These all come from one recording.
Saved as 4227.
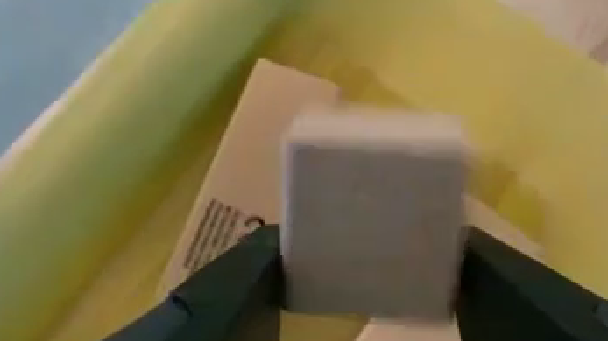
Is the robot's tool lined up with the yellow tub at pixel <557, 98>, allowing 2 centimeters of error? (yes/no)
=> no
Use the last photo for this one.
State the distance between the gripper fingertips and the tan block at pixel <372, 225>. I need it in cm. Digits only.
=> 2.2
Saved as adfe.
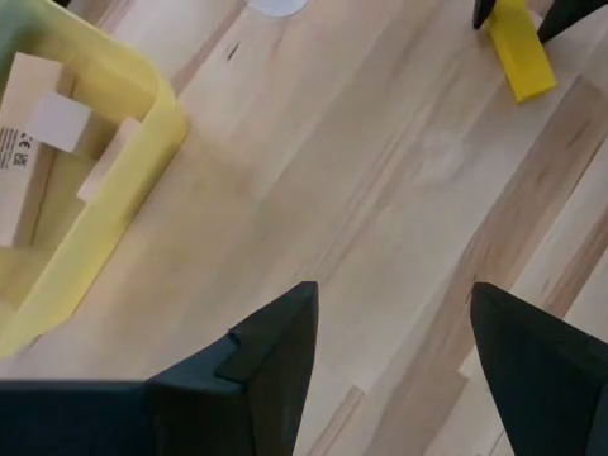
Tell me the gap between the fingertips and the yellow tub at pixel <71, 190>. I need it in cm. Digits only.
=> 26.2
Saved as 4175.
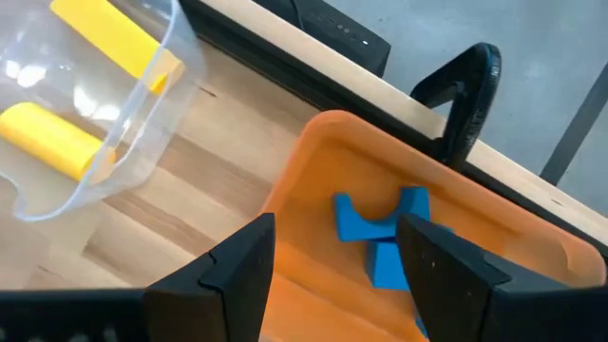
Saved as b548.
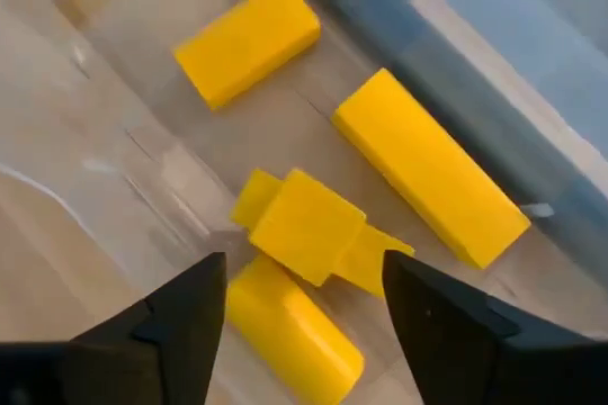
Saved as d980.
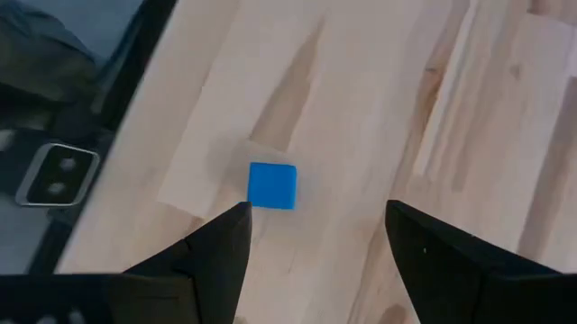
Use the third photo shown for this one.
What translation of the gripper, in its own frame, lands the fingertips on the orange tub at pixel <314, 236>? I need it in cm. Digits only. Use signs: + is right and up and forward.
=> [-0.7, -7.3, 10.7]
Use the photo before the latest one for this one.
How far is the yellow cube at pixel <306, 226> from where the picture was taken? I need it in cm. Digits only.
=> 13.7
